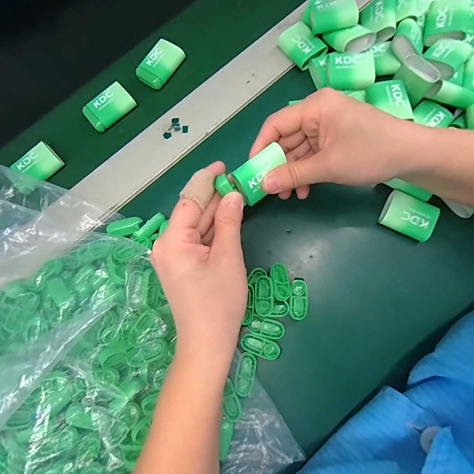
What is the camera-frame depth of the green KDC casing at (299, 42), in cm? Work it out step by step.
Edge pixels: (279, 35), (307, 67)
Actual size across the line of sight ≈ 4.5 cm
Size in the image = √((307 − 279)² + (67 − 35)²) = 43 px
Focal length ≈ 300 px
Depth = focal length × actual size / size in the image = 300 × 4.5 / 43 = 31.4 cm
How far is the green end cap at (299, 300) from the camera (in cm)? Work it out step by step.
Edge pixels: (299, 279), (298, 320)
Actual size across the line of sight ≈ 3.7 cm
Size in the image = √((299 − 298)² + (320 − 279)²) = 41 px
Depth = focal length × actual size / size in the image = 300 × 3.7 / 41 = 27.1 cm
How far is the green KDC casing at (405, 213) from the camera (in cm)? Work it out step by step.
Edge pixels: (384, 205), (435, 227)
Actual size across the line of sight ≈ 5.1 cm
Size in the image = √((435 − 384)² + (227 − 205)²) = 56 px
Depth = focal length × actual size / size in the image = 300 × 5.1 / 56 = 27.3 cm
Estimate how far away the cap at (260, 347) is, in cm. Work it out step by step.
Edge pixels: (240, 338), (280, 354)
Actual size across the line of sight ≈ 3.7 cm
Size in the image = √((280 − 240)² + (354 − 338)²) = 43 px
Depth = focal length × actual size / size in the image = 300 × 3.7 / 43 = 25.8 cm
